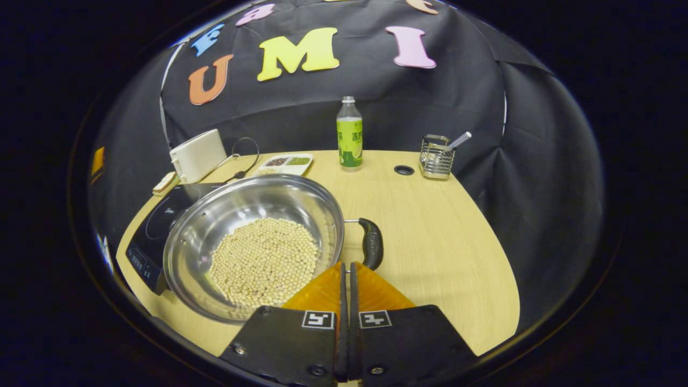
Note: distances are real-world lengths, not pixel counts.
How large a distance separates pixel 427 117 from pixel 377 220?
22.68 inches

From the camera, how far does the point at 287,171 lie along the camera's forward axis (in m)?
0.441

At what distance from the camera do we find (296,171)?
0.443 meters

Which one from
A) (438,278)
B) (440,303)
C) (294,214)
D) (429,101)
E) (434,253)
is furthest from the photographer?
(429,101)

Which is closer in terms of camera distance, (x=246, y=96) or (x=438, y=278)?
(x=438, y=278)

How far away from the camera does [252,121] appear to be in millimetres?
620

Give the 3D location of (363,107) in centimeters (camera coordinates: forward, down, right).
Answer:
(58.8, -40.2, 7.2)

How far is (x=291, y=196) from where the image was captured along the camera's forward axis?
28.5 cm

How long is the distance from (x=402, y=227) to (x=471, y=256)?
13.3 cm

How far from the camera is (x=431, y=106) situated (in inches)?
21.22

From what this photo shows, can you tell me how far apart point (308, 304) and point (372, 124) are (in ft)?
2.272

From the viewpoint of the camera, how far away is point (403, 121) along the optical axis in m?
0.602

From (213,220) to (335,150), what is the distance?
466 millimetres

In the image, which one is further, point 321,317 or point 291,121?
point 291,121

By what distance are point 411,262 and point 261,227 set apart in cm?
24.3

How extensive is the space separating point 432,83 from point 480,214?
598 mm

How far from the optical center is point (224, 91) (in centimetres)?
49.5

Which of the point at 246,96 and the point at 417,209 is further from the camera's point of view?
the point at 246,96

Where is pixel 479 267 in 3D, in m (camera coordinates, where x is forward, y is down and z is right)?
(0.179, 0.119, 0.202)

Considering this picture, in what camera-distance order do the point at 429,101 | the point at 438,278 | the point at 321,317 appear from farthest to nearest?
1. the point at 429,101
2. the point at 438,278
3. the point at 321,317

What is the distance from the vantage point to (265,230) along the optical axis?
0.258m

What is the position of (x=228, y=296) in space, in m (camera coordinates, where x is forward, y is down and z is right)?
(0.148, 0.145, -0.150)

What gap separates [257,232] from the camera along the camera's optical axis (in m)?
0.252
